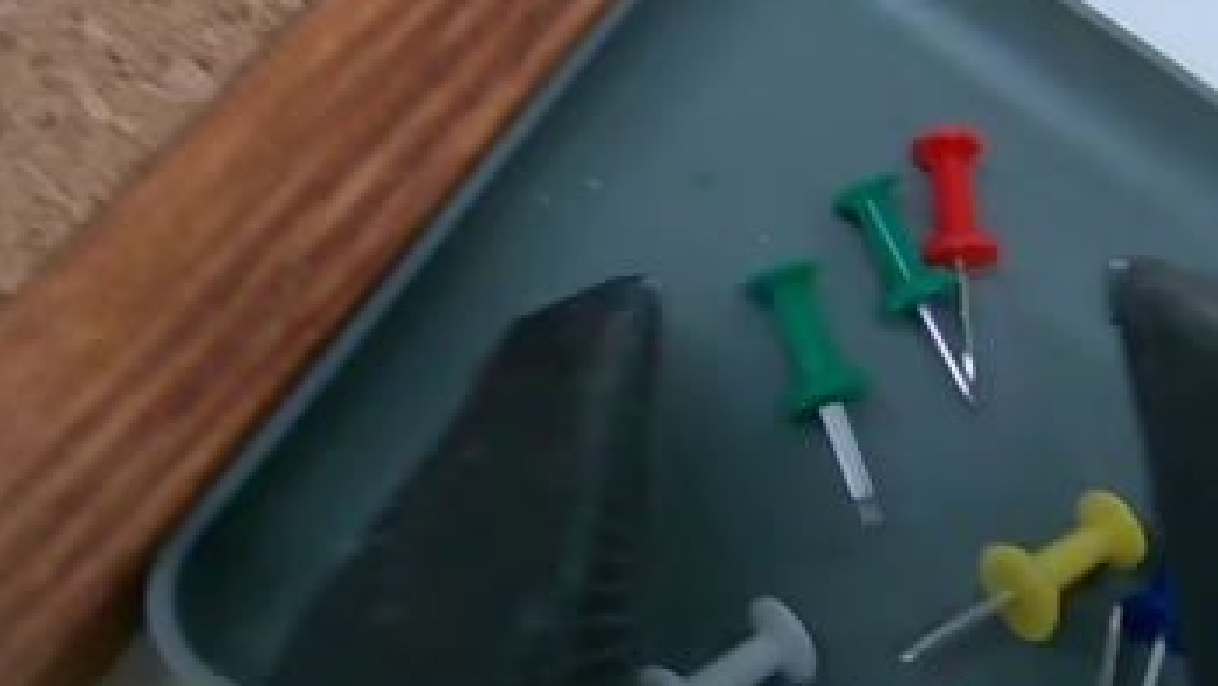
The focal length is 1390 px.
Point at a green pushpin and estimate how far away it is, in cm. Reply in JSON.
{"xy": [831, 379], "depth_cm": 11.8}
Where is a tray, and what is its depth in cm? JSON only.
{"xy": [817, 22], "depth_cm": 13.4}
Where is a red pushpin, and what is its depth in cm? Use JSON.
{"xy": [957, 243], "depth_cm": 12.8}
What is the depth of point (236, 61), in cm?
10.7
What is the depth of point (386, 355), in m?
0.105
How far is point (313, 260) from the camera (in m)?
0.100
